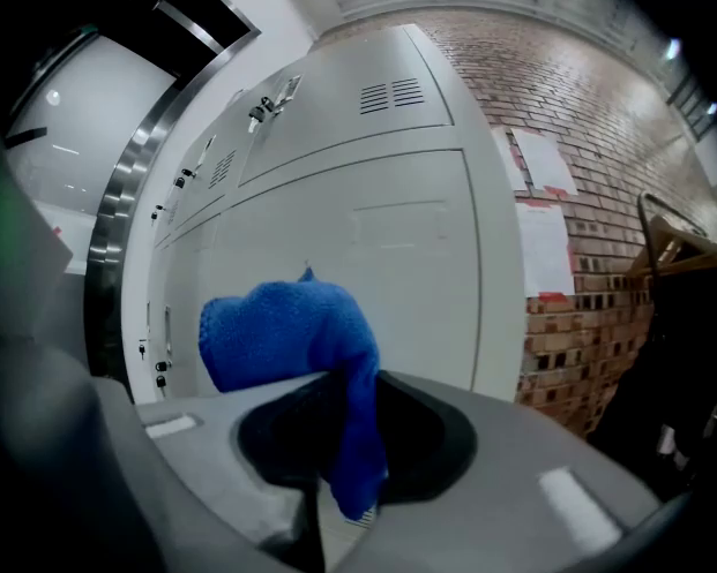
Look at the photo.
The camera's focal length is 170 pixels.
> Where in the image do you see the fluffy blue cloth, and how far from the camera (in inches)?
<277, 332>, 3.5 inches
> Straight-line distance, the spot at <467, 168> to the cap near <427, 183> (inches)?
Not in the image
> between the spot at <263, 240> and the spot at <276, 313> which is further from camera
The spot at <263, 240>
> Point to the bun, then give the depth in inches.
No bun in this image
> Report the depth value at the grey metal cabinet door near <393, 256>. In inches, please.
4.6 inches
